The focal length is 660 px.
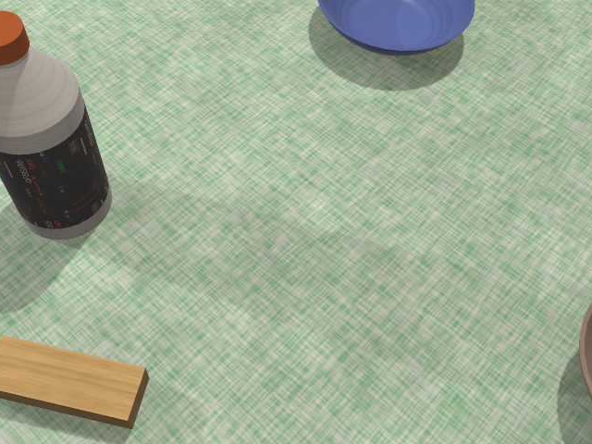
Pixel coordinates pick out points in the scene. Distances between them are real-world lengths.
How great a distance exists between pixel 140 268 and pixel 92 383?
95 mm

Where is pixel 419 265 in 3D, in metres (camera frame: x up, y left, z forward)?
(-0.031, -0.090, 0.486)

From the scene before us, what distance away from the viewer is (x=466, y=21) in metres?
0.58

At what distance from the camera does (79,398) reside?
39.9cm

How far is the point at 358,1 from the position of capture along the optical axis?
63.5 cm

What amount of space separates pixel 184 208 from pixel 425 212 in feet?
0.60

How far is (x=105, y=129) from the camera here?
0.54 m

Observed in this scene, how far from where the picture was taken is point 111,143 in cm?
53.1

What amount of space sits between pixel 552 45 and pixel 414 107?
15.9 centimetres

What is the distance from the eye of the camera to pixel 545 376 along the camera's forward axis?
1.461 feet

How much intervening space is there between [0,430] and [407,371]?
262mm

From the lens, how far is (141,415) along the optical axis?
414mm

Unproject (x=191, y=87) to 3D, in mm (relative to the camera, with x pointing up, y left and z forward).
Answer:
(117, 91, 569)

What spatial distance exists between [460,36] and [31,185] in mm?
409

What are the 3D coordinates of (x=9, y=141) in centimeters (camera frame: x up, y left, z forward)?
(4.8, 17.0, 38.6)

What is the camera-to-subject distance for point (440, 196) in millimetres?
521

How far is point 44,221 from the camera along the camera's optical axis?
45.9 cm

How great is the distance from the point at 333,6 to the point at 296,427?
385 millimetres
